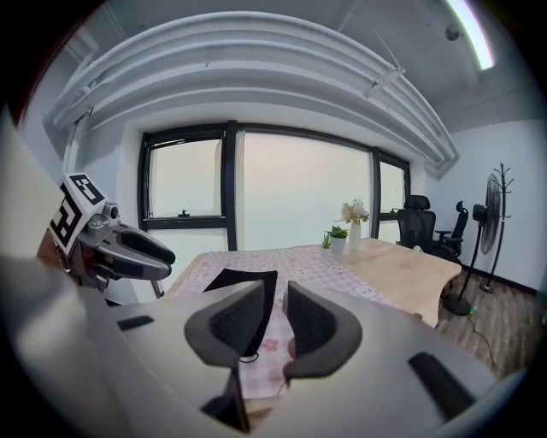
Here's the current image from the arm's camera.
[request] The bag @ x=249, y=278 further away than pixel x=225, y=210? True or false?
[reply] false
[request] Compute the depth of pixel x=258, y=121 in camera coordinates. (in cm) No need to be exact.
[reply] about 103 cm
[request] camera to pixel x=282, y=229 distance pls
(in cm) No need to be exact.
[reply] about 127 cm
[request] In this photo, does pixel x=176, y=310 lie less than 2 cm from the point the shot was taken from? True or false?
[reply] false
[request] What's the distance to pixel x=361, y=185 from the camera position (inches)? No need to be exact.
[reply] about 56 in
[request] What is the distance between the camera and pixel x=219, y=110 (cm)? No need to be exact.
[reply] about 80 cm
